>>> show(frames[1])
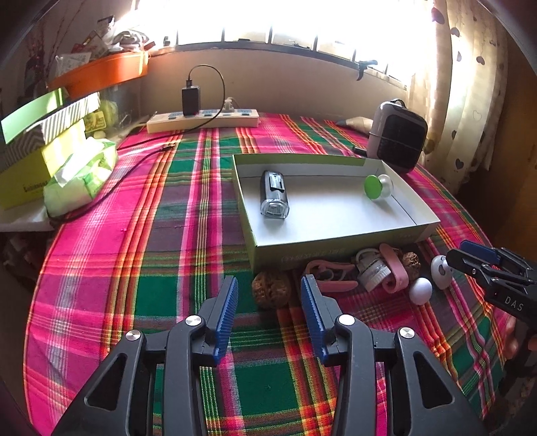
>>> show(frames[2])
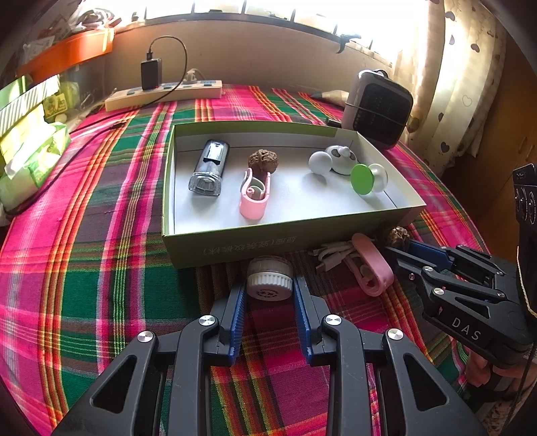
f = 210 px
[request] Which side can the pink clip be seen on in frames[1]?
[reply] Right
